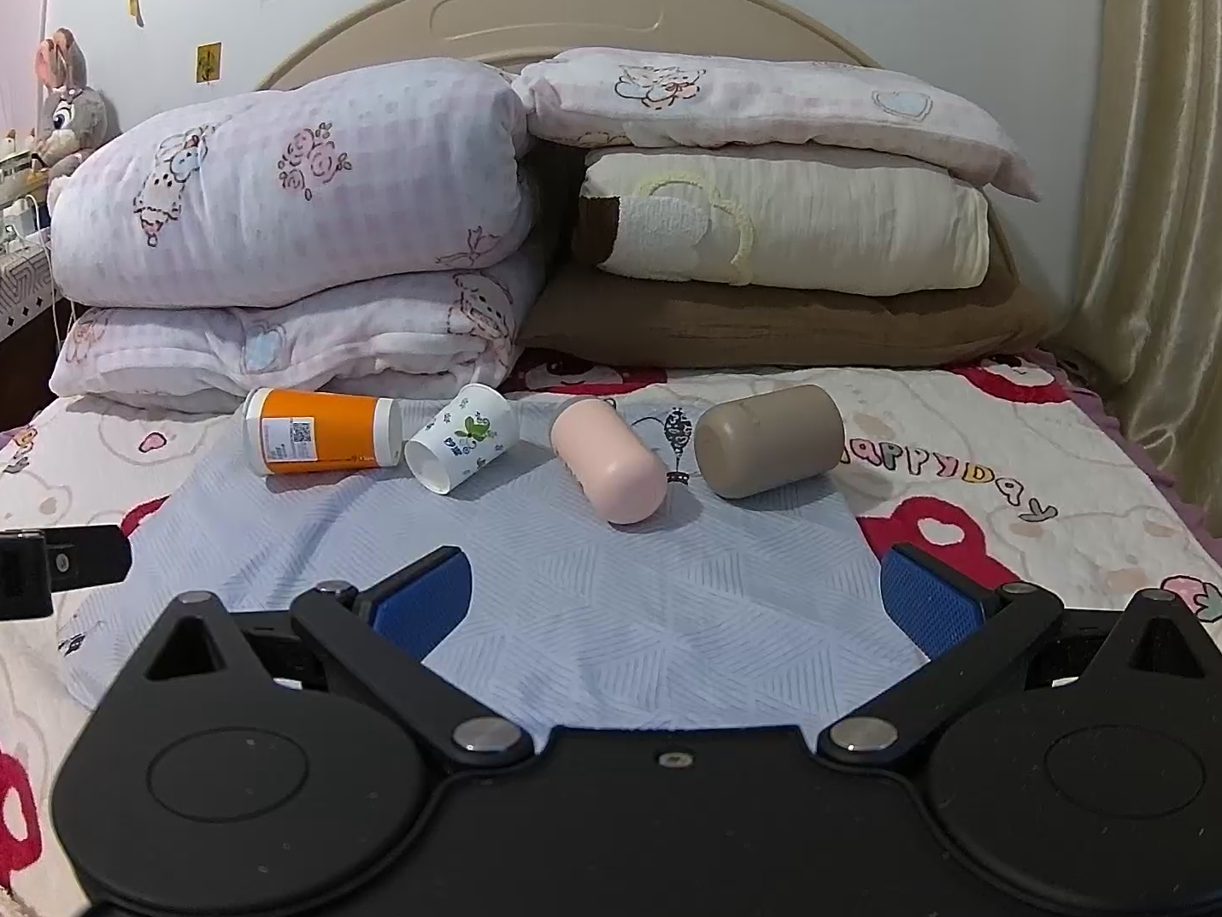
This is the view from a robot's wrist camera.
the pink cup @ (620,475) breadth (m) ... 0.056
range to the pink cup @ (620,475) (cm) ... 45.7
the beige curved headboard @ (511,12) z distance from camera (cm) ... 90.8
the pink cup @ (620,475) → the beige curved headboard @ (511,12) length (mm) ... 891
